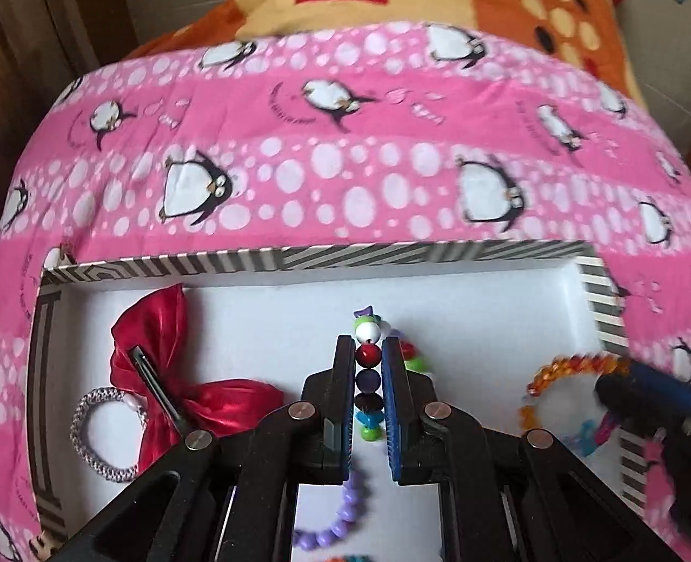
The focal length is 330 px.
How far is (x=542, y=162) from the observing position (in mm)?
207

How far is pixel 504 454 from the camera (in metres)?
0.07

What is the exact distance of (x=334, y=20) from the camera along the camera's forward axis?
0.23 metres

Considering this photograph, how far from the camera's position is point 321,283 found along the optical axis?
17.7cm

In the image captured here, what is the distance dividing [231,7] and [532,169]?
0.37 m

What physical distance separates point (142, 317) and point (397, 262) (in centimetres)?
13.4

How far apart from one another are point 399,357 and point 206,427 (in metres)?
0.09

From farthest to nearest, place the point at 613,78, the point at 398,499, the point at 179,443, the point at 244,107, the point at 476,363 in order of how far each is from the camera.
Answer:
the point at 613,78, the point at 244,107, the point at 476,363, the point at 398,499, the point at 179,443

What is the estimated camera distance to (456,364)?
16.6 centimetres

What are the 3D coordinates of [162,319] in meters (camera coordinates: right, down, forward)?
(-0.093, 0.020, 0.150)

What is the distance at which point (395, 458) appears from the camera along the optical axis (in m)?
0.07

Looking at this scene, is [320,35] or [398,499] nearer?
[398,499]

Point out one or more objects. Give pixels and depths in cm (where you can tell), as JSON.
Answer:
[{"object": "white striped-rim tray", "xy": [424, 252], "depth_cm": 15.9}, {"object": "orange bead bracelet", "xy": [567, 369]}]

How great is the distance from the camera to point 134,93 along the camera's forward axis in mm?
212

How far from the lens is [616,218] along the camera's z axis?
0.21m

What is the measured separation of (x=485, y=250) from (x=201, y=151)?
18.8 centimetres

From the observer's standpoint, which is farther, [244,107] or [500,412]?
[244,107]

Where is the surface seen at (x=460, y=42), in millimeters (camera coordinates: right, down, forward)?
(91, -195, 210)
